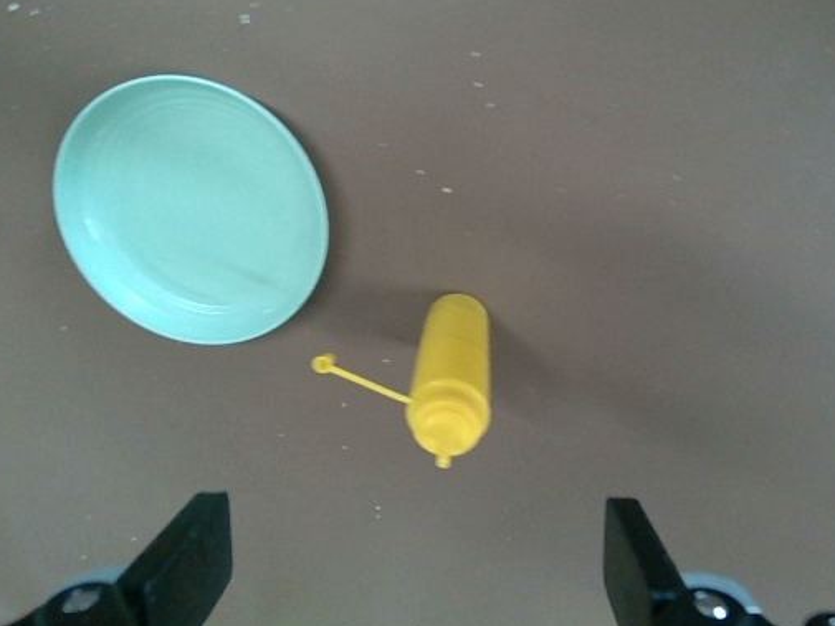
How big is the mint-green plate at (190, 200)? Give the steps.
Real span ≈ 19.8 cm
Edge pixels: (88, 106), (294, 312)
Span in pixels = √((294 − 88)² + (312 − 106)²) = 291 px
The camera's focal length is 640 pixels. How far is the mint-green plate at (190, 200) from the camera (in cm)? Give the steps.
Depth = focal length × real span / span in pixels = 640 × 19.8 / 291 = 43.5 cm
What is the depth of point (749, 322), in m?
0.487
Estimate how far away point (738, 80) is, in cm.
42.9
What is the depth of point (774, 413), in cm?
51.2
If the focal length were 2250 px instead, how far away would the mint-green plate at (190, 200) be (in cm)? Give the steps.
Depth = focal length × real span / span in pixels = 2250 × 19.8 / 291 = 153.1 cm
